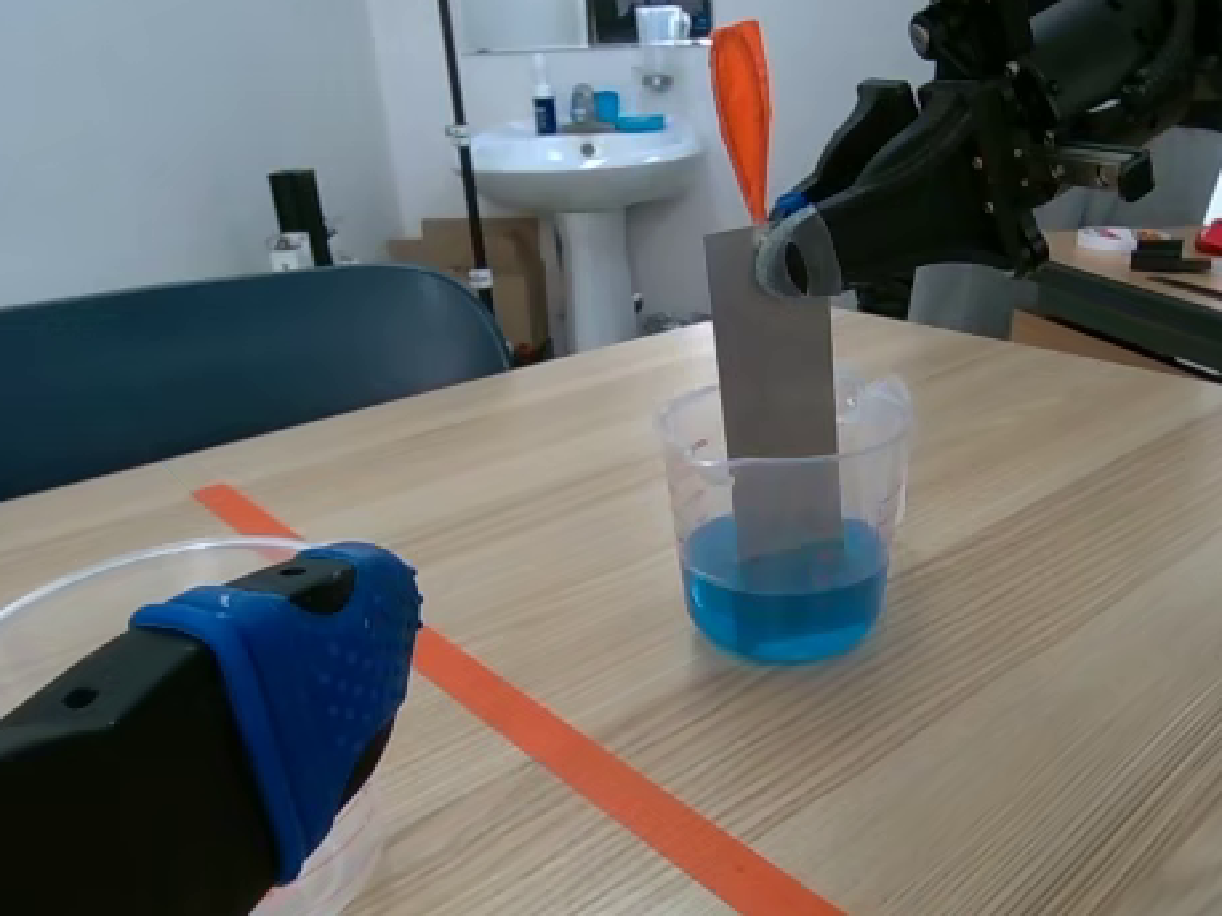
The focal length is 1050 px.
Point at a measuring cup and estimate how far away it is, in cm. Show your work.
Pixel: (789, 597)
Edge pixels: (677, 529), (901, 516)
Span in the image = sqrt((901 - 677)^2 + (529 - 516)^2) = 224 px
True span ≈ 8.1 cm
Distance from the camera = focal length * true span / span in the image = 1050 * 8.1 / 224 = 38.0 cm
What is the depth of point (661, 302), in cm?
267.2
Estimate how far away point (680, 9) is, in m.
2.51
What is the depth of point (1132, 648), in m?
0.40
